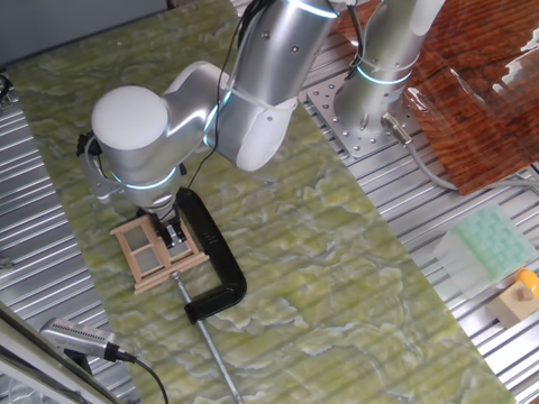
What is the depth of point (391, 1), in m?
0.921
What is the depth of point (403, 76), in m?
1.082
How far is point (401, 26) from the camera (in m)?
0.953
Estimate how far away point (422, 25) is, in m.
0.946
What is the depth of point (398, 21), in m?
0.949
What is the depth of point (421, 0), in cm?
87.9
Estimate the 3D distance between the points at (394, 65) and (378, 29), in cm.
8.5
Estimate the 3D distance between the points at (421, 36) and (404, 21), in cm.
6.5
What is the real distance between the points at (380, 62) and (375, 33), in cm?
6.2
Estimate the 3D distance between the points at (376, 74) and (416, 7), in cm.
19.3
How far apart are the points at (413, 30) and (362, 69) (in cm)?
15.5
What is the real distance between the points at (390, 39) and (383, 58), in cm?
4.9
